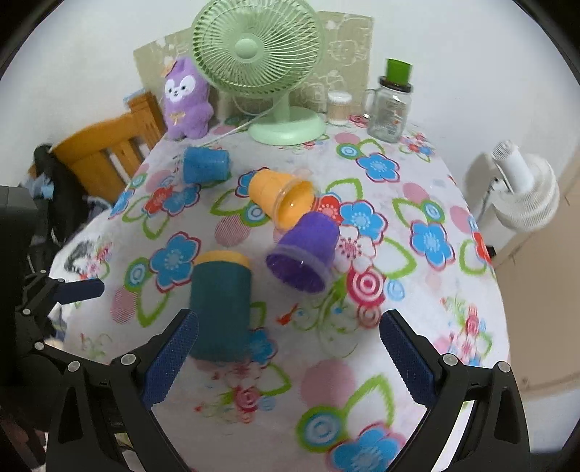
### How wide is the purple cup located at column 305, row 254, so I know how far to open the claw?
roughly 5.8 centimeters

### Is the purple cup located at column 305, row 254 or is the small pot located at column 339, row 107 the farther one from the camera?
the small pot

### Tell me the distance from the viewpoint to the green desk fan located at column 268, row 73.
roughly 26.4 centimeters

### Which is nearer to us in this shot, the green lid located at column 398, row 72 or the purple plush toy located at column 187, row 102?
the green lid

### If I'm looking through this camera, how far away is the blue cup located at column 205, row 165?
roughly 33.2 centimeters

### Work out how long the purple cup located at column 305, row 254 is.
roughly 9.2 centimeters

